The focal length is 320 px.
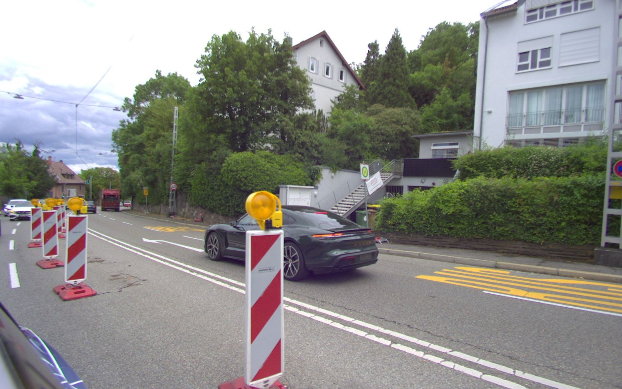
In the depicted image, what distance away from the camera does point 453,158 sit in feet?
64.7

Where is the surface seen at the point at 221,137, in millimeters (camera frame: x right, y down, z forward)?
(-5278, -3358, 20128)

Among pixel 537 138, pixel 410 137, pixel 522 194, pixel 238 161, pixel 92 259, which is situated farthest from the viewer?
pixel 410 137

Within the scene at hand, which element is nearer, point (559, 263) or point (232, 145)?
point (559, 263)

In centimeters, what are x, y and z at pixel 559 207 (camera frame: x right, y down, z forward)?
(663, 36, 844)

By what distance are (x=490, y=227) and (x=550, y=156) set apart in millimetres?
6067

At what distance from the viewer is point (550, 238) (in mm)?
8603

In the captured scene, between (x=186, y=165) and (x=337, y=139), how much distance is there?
1240 centimetres

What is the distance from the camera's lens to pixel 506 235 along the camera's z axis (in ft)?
30.6

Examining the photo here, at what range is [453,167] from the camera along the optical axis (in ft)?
64.4

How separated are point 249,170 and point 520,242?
12560 mm

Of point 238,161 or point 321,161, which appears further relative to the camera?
point 321,161

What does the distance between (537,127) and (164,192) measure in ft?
95.9

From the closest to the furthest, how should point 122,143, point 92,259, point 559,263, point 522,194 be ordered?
point 559,263
point 92,259
point 522,194
point 122,143

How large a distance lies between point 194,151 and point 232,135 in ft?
17.3

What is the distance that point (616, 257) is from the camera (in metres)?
7.23

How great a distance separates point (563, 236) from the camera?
8.39 meters

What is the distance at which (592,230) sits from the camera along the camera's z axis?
26.6 feet

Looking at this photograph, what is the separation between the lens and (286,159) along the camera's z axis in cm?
1958

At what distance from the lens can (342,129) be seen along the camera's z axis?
24091mm

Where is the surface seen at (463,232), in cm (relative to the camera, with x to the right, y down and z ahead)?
(490, 120, 1009)

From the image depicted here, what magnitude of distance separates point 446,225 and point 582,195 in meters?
3.51

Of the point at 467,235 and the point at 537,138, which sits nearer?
the point at 467,235
